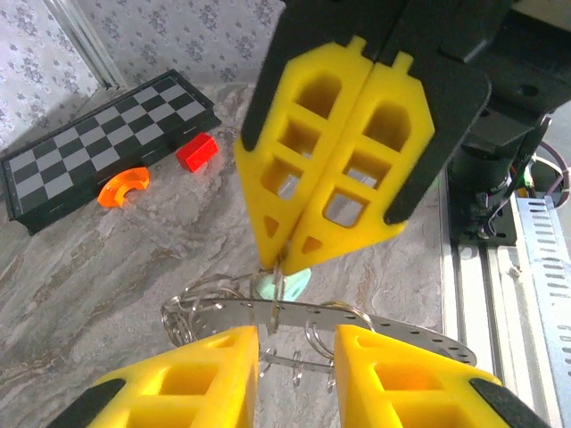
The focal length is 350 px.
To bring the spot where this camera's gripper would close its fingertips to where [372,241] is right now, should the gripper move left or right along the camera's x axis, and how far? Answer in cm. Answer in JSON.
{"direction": "right", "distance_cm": 2.1}

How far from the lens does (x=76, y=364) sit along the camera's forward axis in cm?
39.8

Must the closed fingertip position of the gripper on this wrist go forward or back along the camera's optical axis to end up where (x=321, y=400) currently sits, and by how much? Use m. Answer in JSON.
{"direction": "forward", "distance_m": 0.241}

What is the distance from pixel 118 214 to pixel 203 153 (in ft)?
0.527

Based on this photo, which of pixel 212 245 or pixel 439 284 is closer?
pixel 439 284

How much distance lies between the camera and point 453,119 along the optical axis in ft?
0.262

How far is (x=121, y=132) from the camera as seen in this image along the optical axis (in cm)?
59.4

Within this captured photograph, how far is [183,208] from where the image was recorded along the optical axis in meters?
0.518

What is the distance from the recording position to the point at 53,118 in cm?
72.3

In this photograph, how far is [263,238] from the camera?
10.2 centimetres

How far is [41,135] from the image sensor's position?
0.700 m

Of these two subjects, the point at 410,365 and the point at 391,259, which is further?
the point at 391,259

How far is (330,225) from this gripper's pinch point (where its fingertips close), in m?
0.034

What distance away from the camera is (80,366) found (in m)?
0.395

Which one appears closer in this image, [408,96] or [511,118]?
[408,96]

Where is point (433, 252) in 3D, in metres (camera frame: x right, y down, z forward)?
(0.167, 0.044, 0.406)

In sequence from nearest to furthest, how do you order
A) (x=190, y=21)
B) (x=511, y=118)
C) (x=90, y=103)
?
(x=511, y=118) → (x=190, y=21) → (x=90, y=103)

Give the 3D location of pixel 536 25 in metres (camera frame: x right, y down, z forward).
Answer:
(0.063, -0.049, 0.089)

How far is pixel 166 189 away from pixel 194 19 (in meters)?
0.381

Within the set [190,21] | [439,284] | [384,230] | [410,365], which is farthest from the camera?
[190,21]

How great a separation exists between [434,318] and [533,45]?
1.049 ft

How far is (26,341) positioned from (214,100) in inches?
19.15

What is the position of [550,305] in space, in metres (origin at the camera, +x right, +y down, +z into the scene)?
(0.263, 0.092, 0.350)

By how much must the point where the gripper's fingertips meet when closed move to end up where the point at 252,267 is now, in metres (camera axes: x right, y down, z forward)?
(-0.048, 0.031, 0.344)

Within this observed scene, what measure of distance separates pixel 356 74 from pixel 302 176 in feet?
0.092

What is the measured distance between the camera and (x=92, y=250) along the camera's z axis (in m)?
0.498

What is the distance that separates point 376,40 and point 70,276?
0.524 metres
